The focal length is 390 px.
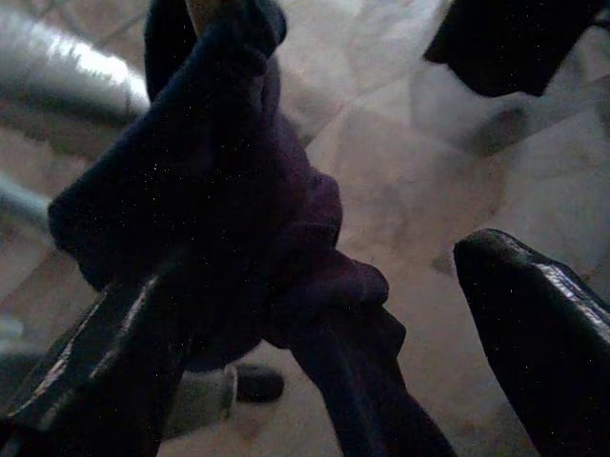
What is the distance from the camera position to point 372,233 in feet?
2.752

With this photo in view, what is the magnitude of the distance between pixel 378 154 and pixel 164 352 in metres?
0.880

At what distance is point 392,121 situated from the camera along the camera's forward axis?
935 mm

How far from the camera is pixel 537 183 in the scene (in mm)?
865

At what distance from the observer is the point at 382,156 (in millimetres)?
905

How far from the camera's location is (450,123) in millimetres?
924

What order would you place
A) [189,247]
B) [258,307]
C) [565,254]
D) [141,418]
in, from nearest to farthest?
[141,418]
[189,247]
[258,307]
[565,254]

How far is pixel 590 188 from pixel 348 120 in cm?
56.8

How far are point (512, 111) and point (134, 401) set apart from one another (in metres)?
1.055

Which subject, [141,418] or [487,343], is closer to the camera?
[141,418]

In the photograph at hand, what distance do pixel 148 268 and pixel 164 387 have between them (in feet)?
0.073

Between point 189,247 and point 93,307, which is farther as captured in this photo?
point 189,247

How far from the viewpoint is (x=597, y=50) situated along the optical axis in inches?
37.57

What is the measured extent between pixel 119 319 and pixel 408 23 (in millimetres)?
1179

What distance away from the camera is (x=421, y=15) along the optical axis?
1057mm

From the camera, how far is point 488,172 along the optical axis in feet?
2.885

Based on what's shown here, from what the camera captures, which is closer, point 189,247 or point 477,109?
point 189,247

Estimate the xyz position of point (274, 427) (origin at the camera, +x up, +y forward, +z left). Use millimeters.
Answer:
(-370, 691, 55)

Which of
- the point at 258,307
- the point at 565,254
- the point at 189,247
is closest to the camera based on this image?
the point at 189,247

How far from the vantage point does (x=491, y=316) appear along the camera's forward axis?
0.281 feet

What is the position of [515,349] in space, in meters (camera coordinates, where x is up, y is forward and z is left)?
(-0.026, 0.078, -0.043)

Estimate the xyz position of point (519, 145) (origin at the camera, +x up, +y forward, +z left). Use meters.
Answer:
(0.182, 0.897, -0.505)

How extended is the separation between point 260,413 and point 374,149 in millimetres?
619
